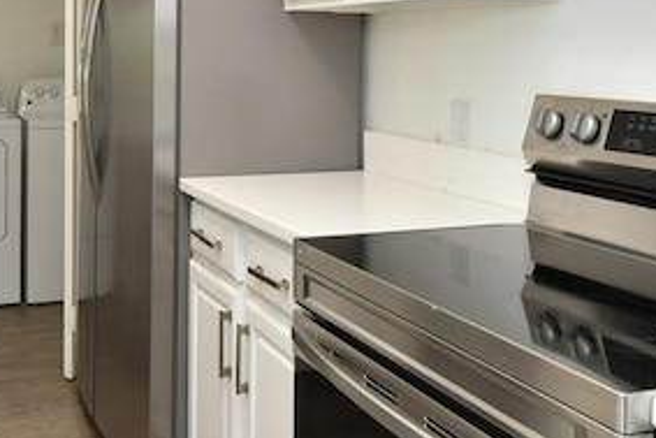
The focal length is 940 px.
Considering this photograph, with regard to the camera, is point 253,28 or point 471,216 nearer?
point 471,216

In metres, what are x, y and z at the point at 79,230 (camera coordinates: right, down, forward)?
(-0.84, 0.04, 3.13)

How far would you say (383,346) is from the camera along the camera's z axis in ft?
4.63

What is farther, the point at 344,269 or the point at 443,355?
the point at 344,269

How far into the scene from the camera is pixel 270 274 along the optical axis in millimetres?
1943

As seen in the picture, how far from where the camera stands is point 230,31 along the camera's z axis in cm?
244

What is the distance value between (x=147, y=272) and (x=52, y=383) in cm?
125

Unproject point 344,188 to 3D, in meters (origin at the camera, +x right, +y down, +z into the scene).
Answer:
(0.04, -0.08, 2.34)

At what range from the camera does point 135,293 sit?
2561 millimetres

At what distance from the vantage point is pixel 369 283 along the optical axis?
1.45 m

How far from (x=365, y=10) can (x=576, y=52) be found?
27.7 inches

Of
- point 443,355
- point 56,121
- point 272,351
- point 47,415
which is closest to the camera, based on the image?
point 443,355

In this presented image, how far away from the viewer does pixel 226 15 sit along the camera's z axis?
2.43 m

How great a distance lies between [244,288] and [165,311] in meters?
0.45

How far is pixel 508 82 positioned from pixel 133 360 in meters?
1.27

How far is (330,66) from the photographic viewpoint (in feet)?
8.51

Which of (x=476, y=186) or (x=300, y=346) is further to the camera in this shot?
(x=476, y=186)

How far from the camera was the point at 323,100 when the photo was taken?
2.60 meters

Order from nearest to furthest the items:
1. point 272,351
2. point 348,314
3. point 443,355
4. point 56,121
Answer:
point 443,355 → point 348,314 → point 272,351 → point 56,121

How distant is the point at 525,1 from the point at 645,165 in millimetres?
561

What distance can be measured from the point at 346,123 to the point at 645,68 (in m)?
1.05

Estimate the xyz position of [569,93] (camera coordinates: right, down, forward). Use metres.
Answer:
(0.49, -0.26, 1.92)

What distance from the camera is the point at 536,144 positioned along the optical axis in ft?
6.04
